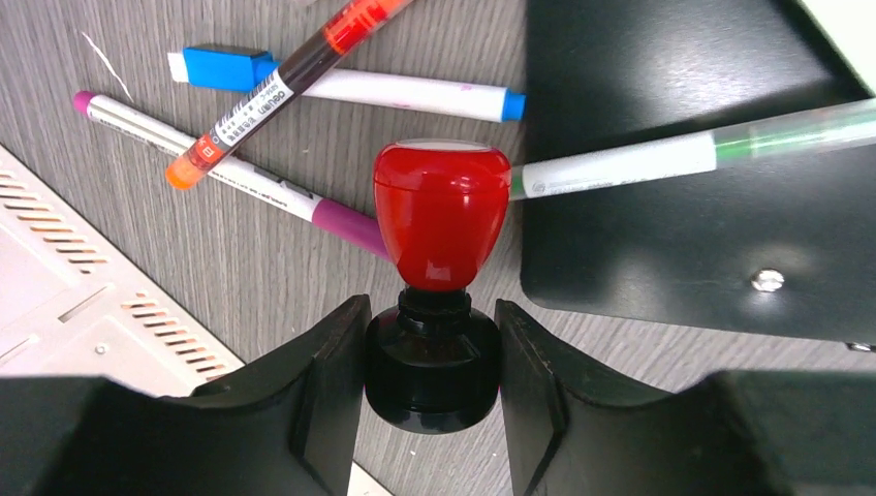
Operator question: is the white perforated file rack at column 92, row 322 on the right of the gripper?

no

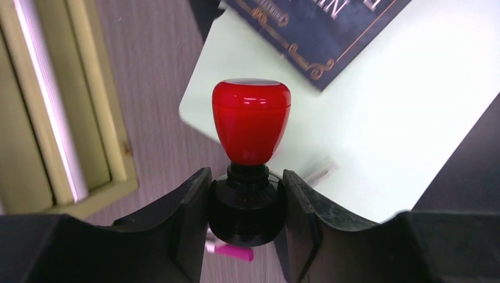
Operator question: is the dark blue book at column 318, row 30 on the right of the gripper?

yes

